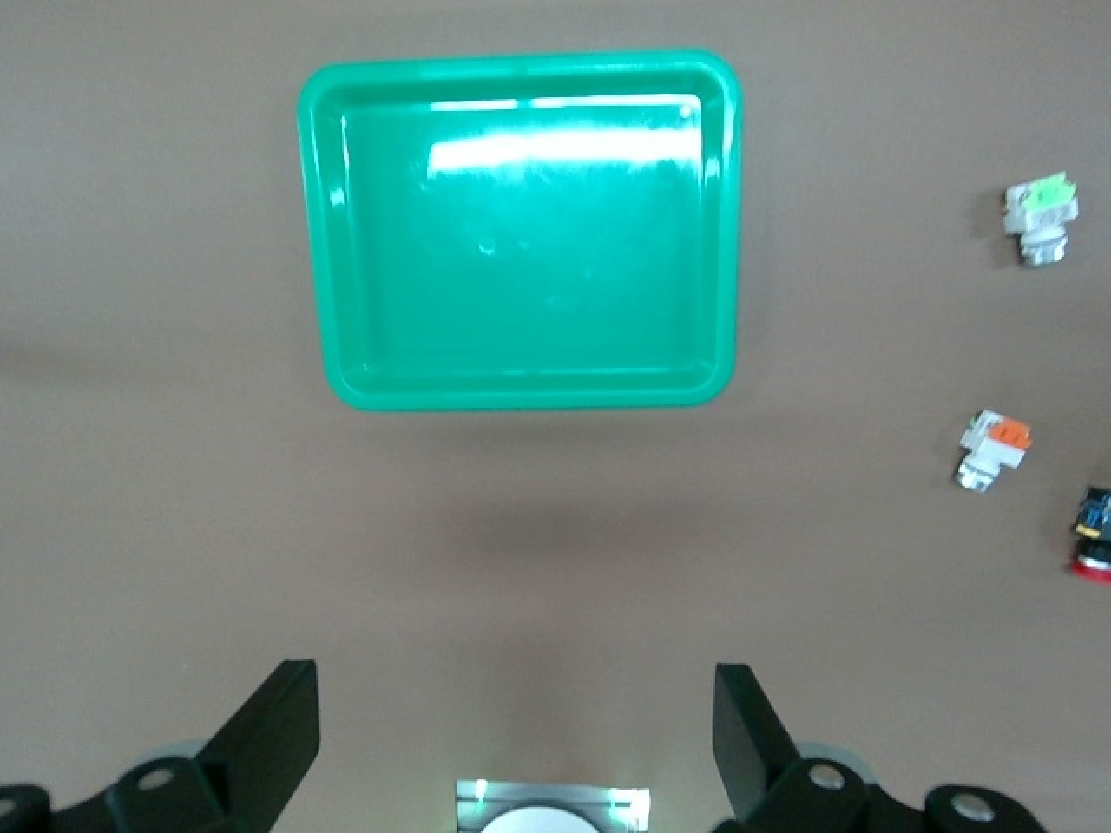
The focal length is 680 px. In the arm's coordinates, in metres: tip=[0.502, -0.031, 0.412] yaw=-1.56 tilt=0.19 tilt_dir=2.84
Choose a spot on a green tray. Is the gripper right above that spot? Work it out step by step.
Green tray: pixel (526, 217)
Where the gripper would land: (576, 365)
Error right in the picture ≈ -0.039 m
Error up in the picture ≈ 0.119 m
Picture right, in the arm's axes = (cos(yaw), sin(yaw)) = (cos(-1.56), sin(-1.56)) = (0.011, -1.000)
Picture up, in the arm's axes = (-sin(yaw), cos(yaw)) = (1.000, 0.011)
Move = error right · picture right + error up · picture up = -0.039 · (0.011, -1.000) + 0.119 · (1.000, 0.011) = (0.119, 0.040) m
Goal = tip + move = (0.502, -0.031) + (0.119, 0.040) = (0.621, 0.009) m
Length of the move = √(0.119² + 0.040²) = 0.126 m
Lined up (within 0.02 m)? 0.126 ≥ 0.02, so no
